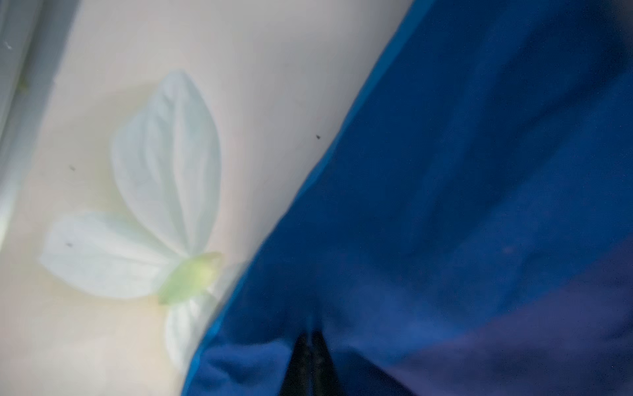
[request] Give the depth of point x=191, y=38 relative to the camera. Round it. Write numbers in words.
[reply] three inches
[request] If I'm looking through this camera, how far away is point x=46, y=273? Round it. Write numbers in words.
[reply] three inches
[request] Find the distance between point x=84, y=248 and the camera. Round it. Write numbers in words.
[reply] three inches
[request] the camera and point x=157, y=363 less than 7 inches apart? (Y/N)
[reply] Y
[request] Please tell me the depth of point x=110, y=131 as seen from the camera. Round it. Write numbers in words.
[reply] three inches
